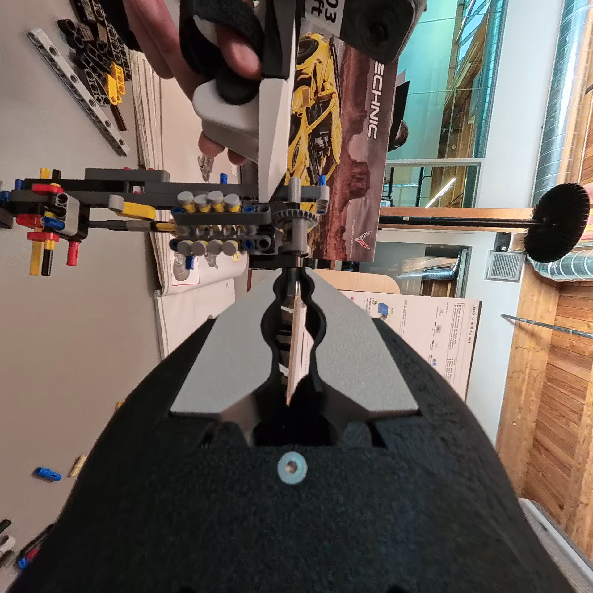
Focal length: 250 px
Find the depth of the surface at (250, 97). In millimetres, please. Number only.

145

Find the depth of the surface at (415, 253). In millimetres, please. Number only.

3776

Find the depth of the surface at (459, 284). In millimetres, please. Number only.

3630

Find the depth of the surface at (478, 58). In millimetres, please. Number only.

3402

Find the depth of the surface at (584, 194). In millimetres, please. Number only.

1167

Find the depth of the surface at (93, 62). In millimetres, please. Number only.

207

